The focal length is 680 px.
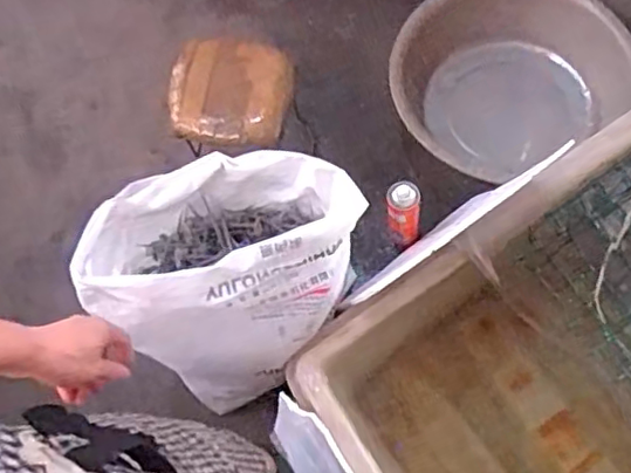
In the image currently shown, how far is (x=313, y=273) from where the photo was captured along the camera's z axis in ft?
3.417

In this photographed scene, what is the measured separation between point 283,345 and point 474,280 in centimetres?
41.1

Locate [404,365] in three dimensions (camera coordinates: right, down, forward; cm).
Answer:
(17.9, 25.4, 132.7)

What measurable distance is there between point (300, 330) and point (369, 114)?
0.585 metres

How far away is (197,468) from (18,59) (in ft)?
4.603

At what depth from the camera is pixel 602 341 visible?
1.145 metres

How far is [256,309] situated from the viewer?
1.066m

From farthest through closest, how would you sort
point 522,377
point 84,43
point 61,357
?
point 84,43 > point 522,377 > point 61,357

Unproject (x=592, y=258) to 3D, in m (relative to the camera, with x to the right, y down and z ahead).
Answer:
(0.517, 0.040, 1.203)

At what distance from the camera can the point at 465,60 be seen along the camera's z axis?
1602 millimetres

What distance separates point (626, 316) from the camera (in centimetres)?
115.2

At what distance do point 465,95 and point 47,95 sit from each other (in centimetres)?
100.7

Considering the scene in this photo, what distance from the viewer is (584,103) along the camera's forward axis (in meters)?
1.612

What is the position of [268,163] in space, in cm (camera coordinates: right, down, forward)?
(-6.9, -11.6, 107.8)

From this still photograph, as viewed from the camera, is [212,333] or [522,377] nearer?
[212,333]

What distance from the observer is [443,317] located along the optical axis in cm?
132.4

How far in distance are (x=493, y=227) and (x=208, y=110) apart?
60.6 cm

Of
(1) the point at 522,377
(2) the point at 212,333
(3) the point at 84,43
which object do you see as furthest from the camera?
(3) the point at 84,43

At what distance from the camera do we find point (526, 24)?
1569 mm

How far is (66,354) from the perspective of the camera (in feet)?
1.957

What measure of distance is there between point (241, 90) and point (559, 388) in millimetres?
847

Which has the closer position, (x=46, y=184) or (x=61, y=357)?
(x=61, y=357)
